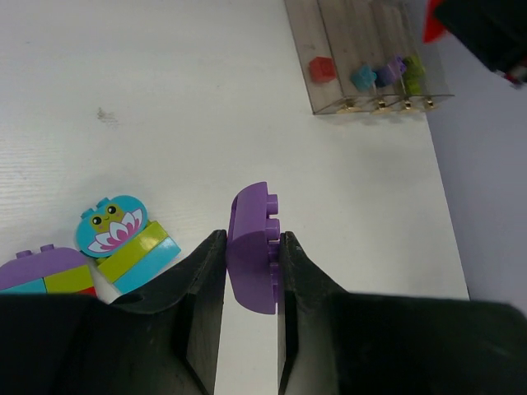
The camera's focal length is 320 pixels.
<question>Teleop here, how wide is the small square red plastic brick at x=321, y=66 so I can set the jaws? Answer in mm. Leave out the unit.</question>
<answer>33</answer>
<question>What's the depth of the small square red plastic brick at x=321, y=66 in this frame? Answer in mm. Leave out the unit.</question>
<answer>467</answer>
